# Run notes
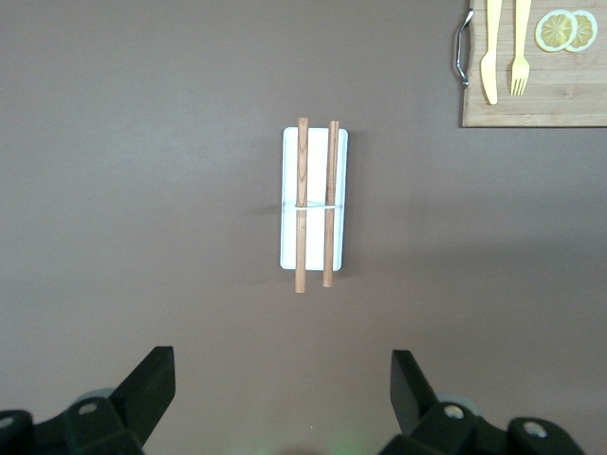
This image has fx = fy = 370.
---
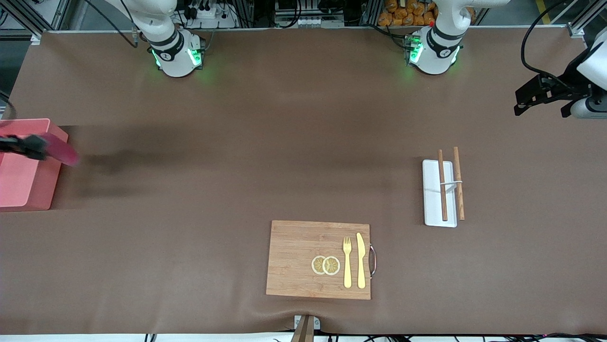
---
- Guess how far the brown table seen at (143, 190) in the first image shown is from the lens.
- The depth is 0.630 m.
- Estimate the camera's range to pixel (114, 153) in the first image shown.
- It's 0.620 m away.
